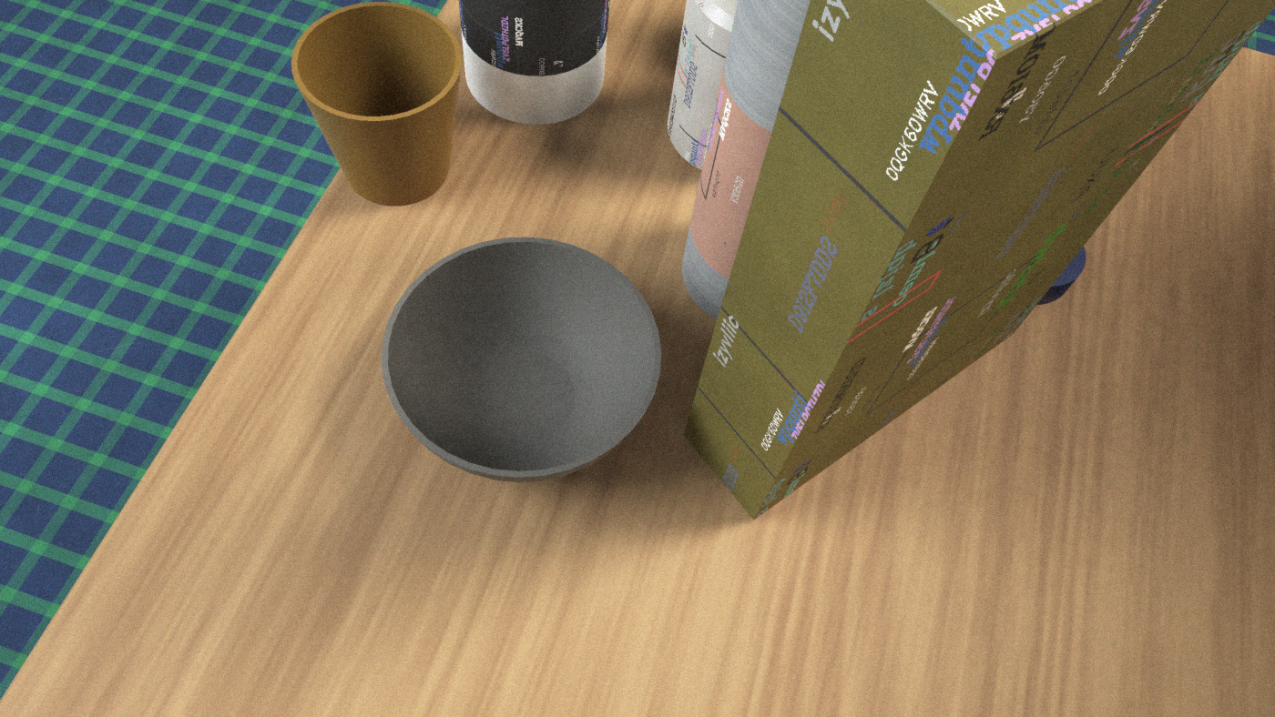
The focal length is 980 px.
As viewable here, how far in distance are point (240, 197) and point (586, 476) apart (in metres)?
1.050

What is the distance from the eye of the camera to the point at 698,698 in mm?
444

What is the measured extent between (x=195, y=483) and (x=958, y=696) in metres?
0.374

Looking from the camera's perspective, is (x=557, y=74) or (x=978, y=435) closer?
(x=978, y=435)

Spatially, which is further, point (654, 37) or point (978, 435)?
point (654, 37)

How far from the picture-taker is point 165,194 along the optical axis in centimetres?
135.2

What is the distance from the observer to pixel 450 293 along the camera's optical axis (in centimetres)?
50.2

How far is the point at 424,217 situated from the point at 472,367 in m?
0.106

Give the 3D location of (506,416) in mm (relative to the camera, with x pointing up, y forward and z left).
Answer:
(-29, 501, 67)

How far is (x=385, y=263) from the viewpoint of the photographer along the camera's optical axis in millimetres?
546

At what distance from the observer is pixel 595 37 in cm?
57.2

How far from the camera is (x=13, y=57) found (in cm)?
145.1

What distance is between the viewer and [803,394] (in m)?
0.383

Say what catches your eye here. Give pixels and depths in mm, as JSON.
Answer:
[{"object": "bowl", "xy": [521, 358], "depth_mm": 519}]

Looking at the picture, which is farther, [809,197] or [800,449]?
[800,449]

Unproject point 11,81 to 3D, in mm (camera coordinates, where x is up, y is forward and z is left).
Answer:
(403, 1428, 909)

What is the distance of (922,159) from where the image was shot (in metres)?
0.265

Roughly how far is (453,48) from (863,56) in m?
0.312
